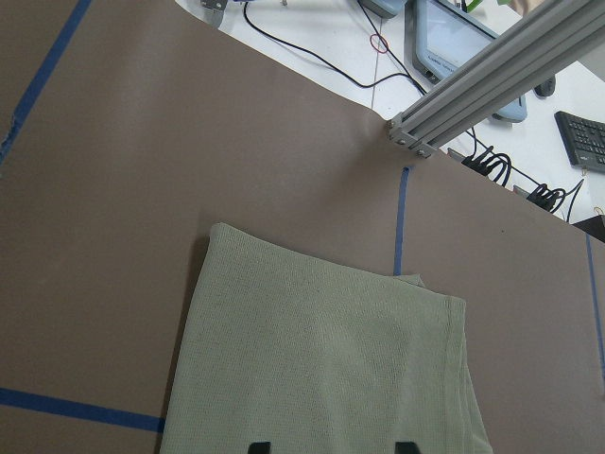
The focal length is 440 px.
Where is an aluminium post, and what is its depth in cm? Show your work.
Location: (492, 79)
Opposite edges: (484, 48), (517, 98)
Apparent size = √((517 − 484)² + (98 − 48)²) = 60 px
Actual size ≈ 6.6 cm
Depth = focal length × actual size / apparent size = 440 × 6.6 / 60 = 48.4 cm
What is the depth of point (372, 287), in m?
0.476
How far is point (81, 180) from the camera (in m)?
0.363
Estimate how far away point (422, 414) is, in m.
0.454
